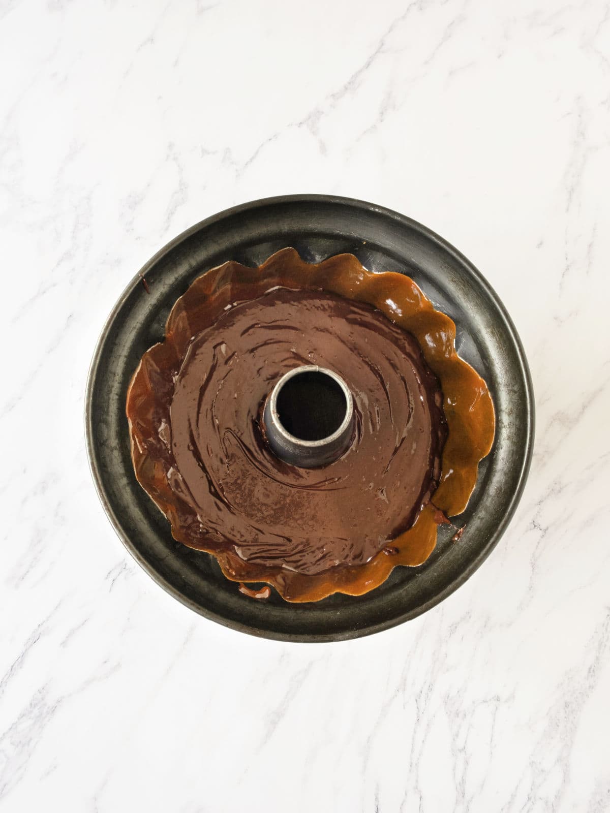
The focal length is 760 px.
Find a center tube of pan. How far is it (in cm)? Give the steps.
Pixel: (309, 417)
Endpoints: (304, 467), (314, 364)
Size in the image = √((314 - 304)² + (467 - 364)²) = 103 px
Real size ≈ 6.2 cm
Depth = focal length · real size / size in the image = 760 · 6.2 / 103 = 45.7 cm
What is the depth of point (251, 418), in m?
0.457
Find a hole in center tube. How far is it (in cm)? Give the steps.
Pixel: (311, 406)
Endpoints: (277, 410), (345, 401)
Size in the image = √((345 - 277)² + (410 - 401)²) = 69 px
Real size ≈ 4.1 cm
Depth = focal length · real size / size in the image = 760 · 4.1 / 69 = 45.2 cm
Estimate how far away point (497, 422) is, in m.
0.439
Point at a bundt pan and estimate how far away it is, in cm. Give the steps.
Pixel: (313, 244)
Endpoints: (258, 634), (359, 201)
Size in the image = √((359 - 258)² + (634 - 201)²) = 445 px
Real size ≈ 25.6 cm
Depth = focal length · real size / size in the image = 760 · 25.6 / 445 = 43.7 cm
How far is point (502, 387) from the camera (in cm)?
43.7
